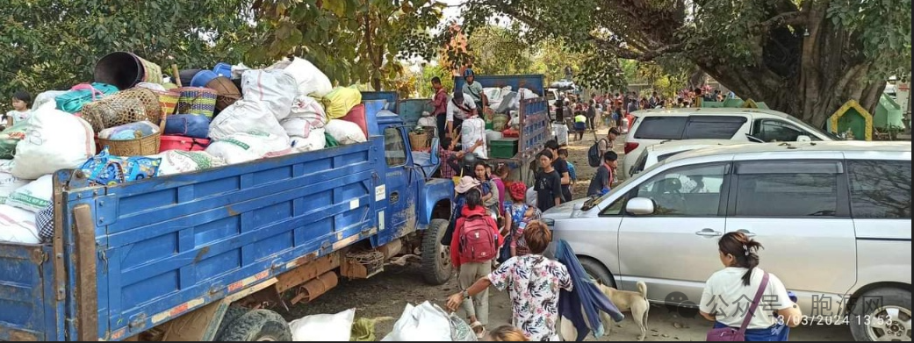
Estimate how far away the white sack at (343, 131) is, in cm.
654.3
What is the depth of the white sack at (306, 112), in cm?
633.6
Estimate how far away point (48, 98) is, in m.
5.461
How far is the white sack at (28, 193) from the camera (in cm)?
434.8
